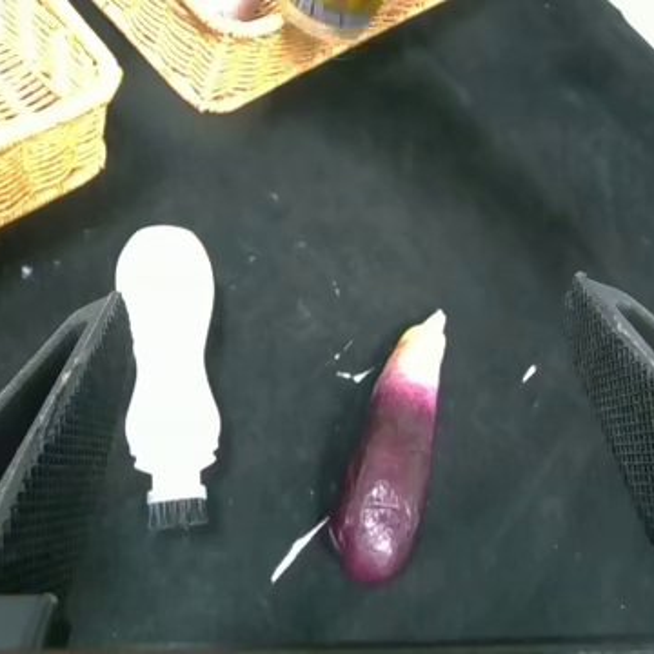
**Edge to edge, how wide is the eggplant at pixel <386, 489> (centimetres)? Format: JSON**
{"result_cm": 3.4}

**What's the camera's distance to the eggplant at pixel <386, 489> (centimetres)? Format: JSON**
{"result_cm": 27.7}

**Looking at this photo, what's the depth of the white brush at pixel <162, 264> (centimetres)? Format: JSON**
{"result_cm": 30.0}

